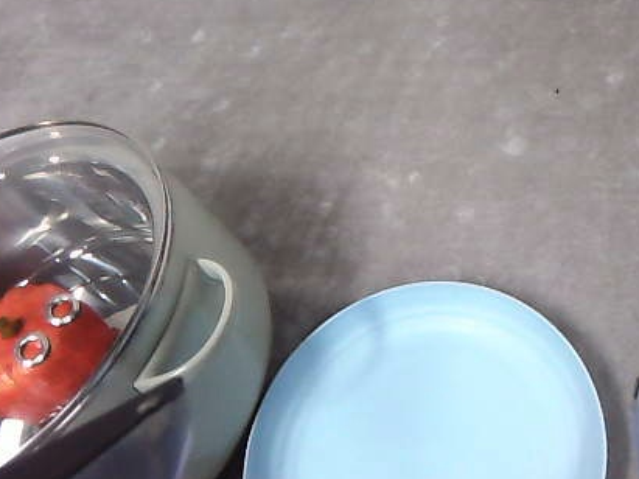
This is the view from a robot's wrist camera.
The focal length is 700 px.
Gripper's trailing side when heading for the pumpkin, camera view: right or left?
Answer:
right
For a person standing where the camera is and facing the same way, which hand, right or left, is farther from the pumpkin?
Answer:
right
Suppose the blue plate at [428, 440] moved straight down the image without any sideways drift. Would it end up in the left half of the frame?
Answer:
no
